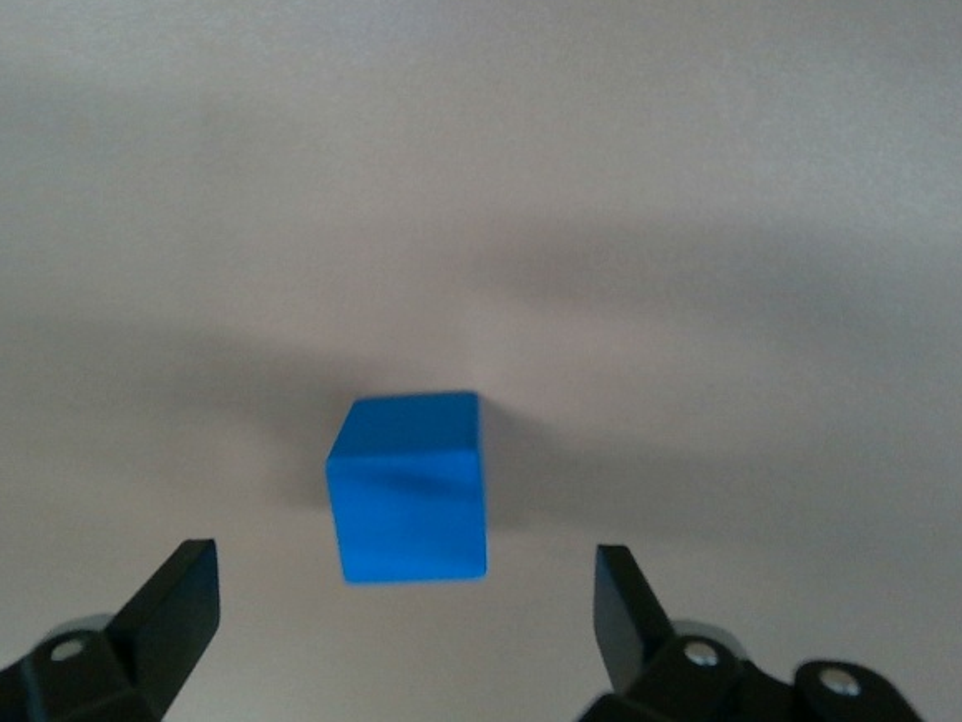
The blue block: how wide in centimeters? Answer in JSON.
Answer: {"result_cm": 5.1}
In this picture, how far from the camera is the blue block in centimeters? Answer in JSON.
Answer: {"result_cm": 20.8}
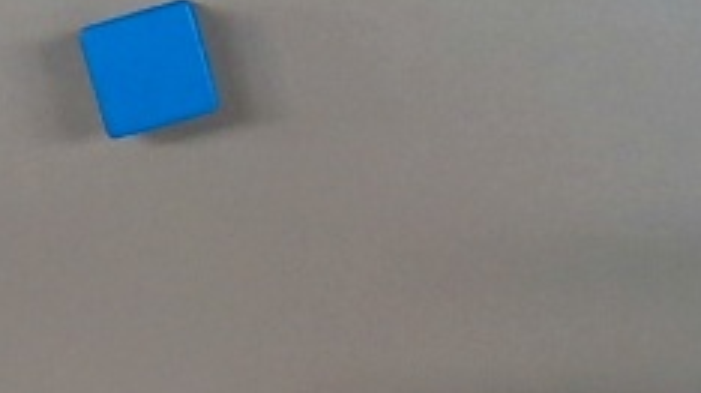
In this picture, how far from the camera is the blue block in centimeters? Answer in JSON.
Answer: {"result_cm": 49.4}
